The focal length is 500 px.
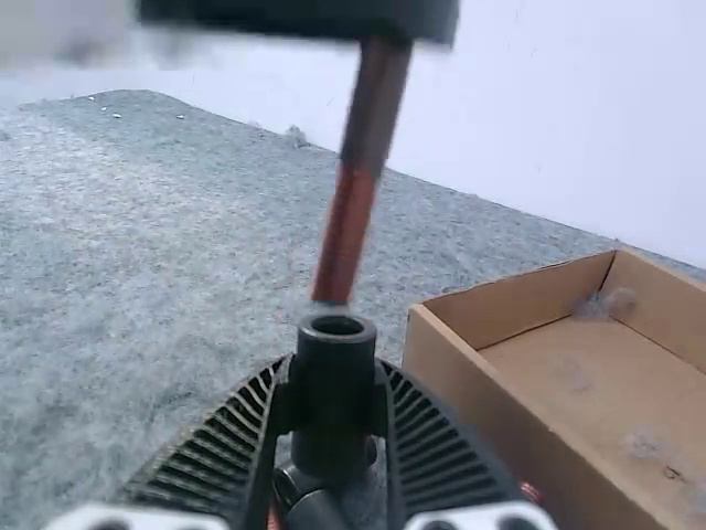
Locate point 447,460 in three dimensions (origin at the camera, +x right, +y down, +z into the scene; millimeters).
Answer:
(14, 34, 86)

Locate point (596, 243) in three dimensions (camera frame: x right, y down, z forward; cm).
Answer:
(18.6, -1.8, 39.9)

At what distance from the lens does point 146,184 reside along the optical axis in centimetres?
39.2

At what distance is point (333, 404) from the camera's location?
0.11 metres

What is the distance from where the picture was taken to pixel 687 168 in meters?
0.36

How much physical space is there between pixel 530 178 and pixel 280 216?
0.21 metres

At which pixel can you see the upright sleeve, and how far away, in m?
[333,387], 0.112 m

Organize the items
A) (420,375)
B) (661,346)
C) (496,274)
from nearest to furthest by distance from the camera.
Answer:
1. (420,375)
2. (661,346)
3. (496,274)

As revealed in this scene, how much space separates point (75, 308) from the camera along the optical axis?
0.819ft

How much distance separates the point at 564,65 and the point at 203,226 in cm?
29.5

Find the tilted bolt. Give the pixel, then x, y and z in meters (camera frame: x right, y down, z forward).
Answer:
[351, 199], at (-0.002, -0.012, 0.090)

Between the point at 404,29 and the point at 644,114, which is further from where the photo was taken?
the point at 644,114

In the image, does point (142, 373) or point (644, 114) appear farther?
point (644, 114)

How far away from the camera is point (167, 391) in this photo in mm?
209

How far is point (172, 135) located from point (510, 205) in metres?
0.34

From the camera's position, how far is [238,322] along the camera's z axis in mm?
255

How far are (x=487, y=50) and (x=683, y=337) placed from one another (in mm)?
267

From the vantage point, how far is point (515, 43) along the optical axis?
39.5cm

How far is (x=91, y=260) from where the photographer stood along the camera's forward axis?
0.29 metres
